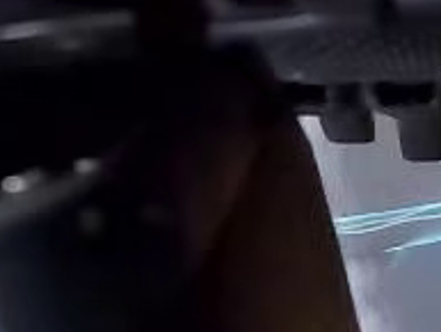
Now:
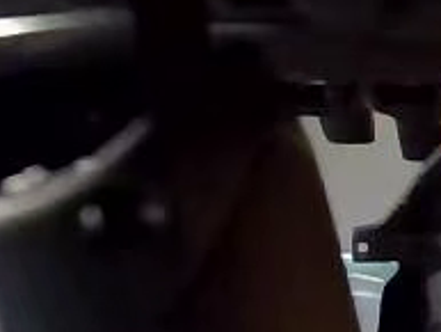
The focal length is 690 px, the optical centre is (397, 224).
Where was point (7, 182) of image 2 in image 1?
on the gripper
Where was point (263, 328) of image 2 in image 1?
on the gripper
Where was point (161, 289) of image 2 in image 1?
on the gripper
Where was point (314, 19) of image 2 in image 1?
on the gripper
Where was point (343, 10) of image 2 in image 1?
on the gripper
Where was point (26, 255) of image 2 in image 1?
on the gripper
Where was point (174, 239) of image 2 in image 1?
on the gripper
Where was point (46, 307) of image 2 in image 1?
on the gripper
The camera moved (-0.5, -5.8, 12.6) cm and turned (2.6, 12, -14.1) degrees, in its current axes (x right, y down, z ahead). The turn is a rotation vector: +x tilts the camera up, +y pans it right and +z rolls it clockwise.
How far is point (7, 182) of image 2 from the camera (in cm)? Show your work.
Same point in image 1: it moves with the camera, so can't triangulate
Depth ≈ 5.8 cm
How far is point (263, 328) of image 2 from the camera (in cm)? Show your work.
Same point in image 1: it moves with the camera, so can't triangulate
Depth ≈ 6.2 cm
